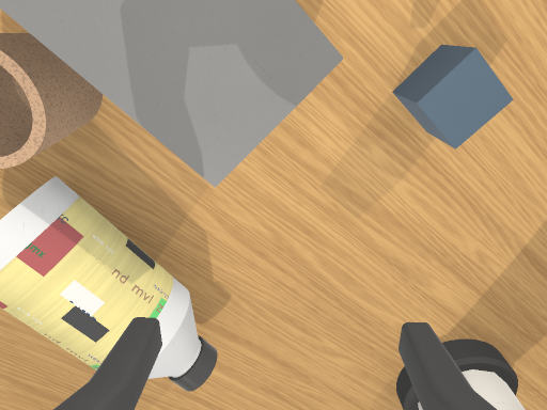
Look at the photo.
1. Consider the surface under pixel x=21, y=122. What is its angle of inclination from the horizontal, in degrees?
89
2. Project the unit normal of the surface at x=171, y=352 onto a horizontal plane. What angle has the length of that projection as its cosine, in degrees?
42
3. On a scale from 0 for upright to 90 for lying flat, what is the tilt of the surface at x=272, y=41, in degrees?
90
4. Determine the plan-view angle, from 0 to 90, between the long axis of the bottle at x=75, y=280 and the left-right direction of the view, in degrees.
52
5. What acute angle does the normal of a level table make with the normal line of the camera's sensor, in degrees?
26
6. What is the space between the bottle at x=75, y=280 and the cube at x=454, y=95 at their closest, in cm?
15.9
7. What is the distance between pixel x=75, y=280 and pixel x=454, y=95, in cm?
19.4
